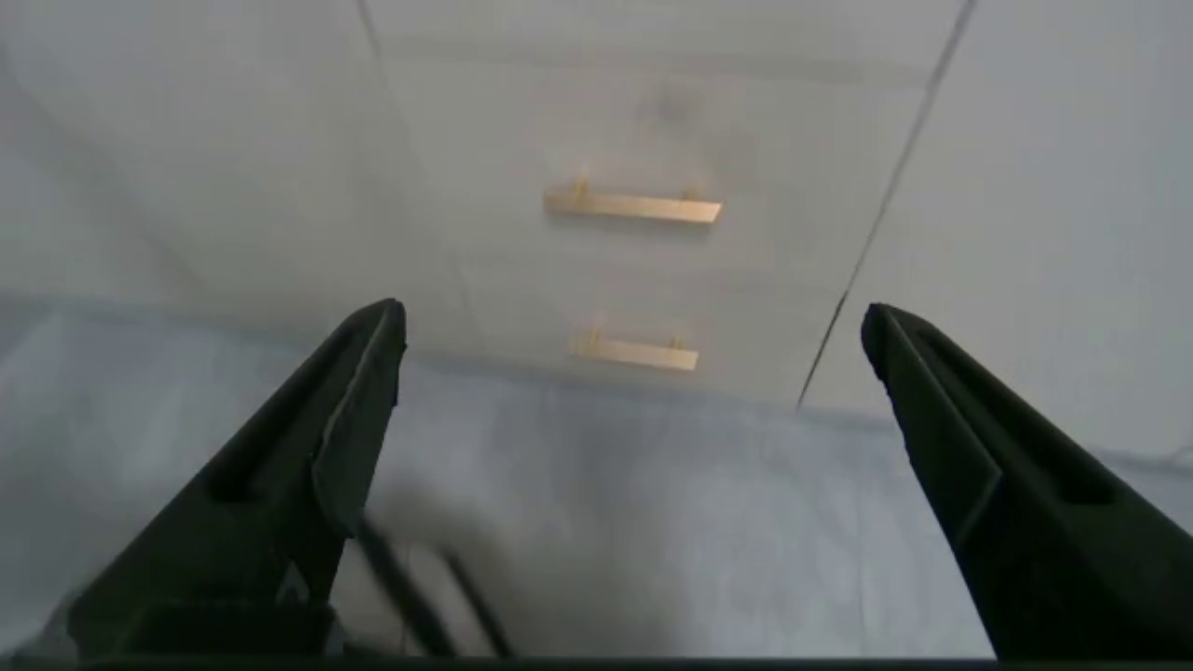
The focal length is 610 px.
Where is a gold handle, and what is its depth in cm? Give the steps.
Location: (668, 356)
Opposite edges: (573, 341), (697, 357)
Apparent size = √((697 − 573)² + (357 − 341)²) = 125 px
Actual size ≈ 14.8 cm
Depth = focal length × actual size / apparent size = 610 × 14.8 / 125 = 72.2 cm
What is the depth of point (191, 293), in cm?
88.7
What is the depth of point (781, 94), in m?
0.420
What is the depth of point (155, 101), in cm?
56.9
